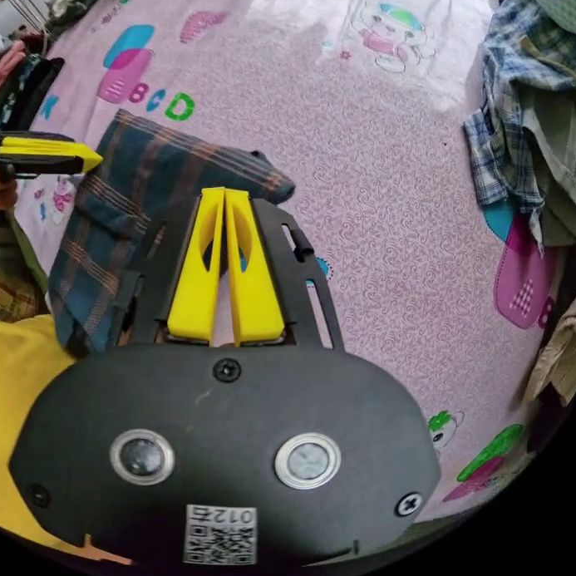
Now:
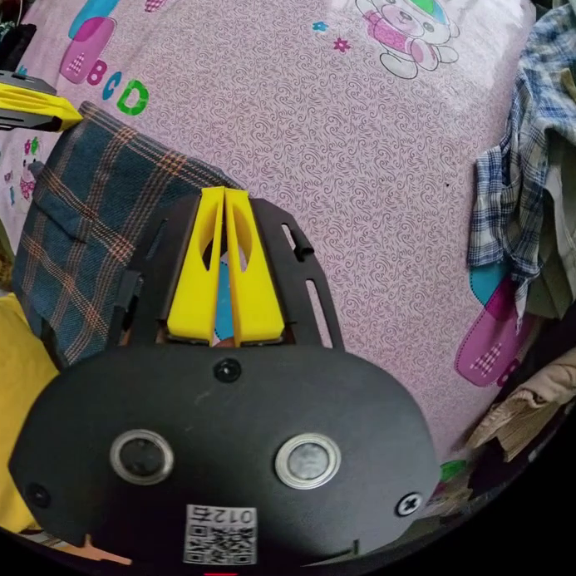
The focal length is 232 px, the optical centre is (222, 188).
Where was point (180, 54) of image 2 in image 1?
[219, 72]
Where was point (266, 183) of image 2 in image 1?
[303, 159]
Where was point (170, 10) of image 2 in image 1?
[204, 39]
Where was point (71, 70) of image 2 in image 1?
[110, 93]
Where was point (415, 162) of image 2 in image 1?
[415, 130]
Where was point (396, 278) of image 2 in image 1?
[423, 223]
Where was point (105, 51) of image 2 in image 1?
[145, 75]
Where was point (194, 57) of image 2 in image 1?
[231, 74]
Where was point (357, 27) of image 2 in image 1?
[355, 42]
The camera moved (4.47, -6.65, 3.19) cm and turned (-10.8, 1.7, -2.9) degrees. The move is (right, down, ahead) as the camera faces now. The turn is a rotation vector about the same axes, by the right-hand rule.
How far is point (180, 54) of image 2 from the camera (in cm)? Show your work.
Same point in image 1: (219, 72)
Lens distortion: too large to triangulate
Depth ≈ 24.0 cm
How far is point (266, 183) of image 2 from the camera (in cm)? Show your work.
Same point in image 1: (303, 159)
Lens distortion: small
Corrected for the turn = (303, 159) rotated by (10.8, -1.7, 2.9) degrees = (301, 118)
Parallax in y = 118 - 183 = -65 px
Pixels from centre = 118 - 188 = -70 px
Depth = (focal length * move down - pixels from centre * move ahead) / parallax = (232 * (-6.65) - (-70) * 3.19) / (-65) = (-1542.8 - (-223.3)) / (-65) = -1319.5 / (-65) = 20.3 cm
